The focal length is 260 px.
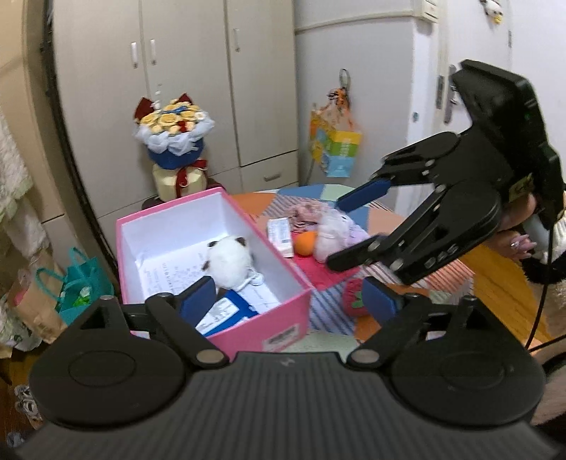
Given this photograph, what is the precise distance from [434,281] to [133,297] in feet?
1.589

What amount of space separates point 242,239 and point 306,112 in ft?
3.286

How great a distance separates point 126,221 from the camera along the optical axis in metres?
0.398

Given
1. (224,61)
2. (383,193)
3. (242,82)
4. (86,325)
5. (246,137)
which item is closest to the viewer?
(86,325)

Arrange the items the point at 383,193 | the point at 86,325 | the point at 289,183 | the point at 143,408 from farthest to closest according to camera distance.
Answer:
the point at 289,183 > the point at 383,193 > the point at 86,325 > the point at 143,408

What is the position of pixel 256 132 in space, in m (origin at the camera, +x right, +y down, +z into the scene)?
(-0.135, -0.401, 1.187)

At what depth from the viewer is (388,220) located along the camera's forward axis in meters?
0.575

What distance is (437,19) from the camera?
1.827 feet

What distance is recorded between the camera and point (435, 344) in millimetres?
60

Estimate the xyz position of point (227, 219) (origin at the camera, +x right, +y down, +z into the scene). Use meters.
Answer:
(-0.110, 0.002, 0.494)

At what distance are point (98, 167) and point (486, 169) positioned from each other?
110.6cm

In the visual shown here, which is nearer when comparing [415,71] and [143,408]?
[143,408]

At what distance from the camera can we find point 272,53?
103.2cm

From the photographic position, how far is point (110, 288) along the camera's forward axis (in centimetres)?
94.5

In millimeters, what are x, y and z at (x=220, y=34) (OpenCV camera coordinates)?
(-264, -745, 859)

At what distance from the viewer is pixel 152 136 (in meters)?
0.692

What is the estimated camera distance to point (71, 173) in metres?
0.601

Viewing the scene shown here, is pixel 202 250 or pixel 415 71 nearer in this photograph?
pixel 202 250

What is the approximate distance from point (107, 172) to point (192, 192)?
1.240ft

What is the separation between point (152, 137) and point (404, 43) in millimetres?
834

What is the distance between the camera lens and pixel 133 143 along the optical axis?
0.873 meters

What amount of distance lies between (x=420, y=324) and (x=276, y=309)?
20.1 centimetres
